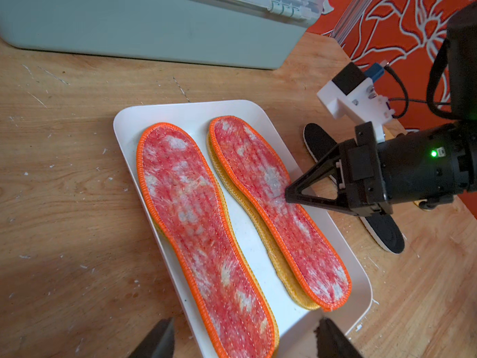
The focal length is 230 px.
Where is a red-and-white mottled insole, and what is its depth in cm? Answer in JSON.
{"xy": [253, 166], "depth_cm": 27.5}
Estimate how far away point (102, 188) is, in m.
0.217
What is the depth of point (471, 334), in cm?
33.6
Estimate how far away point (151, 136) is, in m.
0.233
